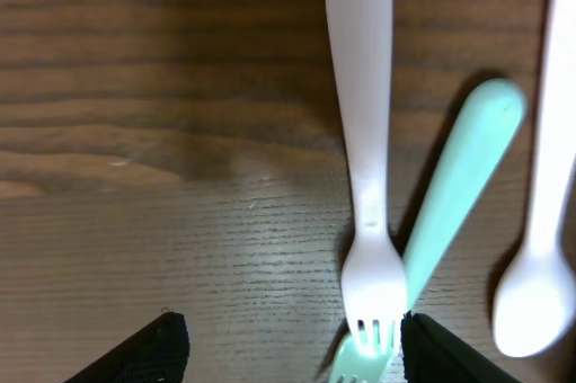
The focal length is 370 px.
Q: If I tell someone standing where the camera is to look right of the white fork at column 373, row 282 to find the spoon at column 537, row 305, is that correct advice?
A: yes
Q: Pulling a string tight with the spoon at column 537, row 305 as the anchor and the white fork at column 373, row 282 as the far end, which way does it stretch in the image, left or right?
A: left
